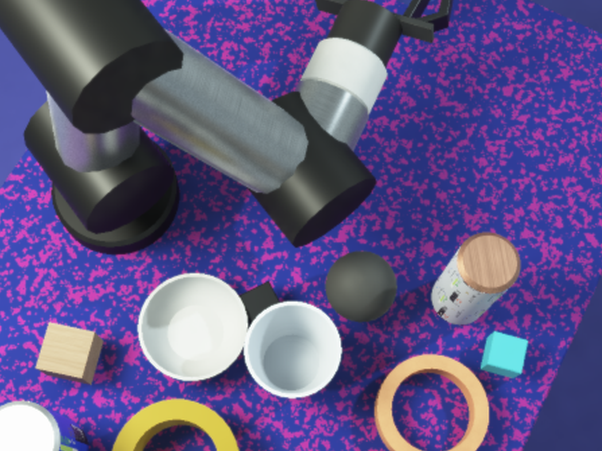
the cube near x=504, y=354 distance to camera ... 81.3 cm
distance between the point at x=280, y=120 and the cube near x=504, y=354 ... 30.5 cm
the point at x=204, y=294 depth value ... 84.4 cm
